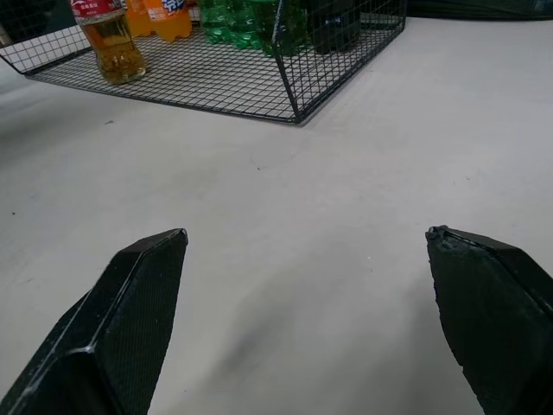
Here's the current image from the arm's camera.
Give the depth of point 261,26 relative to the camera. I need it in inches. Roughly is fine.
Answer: 14in
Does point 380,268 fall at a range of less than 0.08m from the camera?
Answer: No
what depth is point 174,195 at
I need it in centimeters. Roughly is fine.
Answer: 22cm
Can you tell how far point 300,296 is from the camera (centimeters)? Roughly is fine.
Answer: 15cm
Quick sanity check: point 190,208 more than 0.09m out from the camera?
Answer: Yes
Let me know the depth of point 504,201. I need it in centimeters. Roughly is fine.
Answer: 17cm
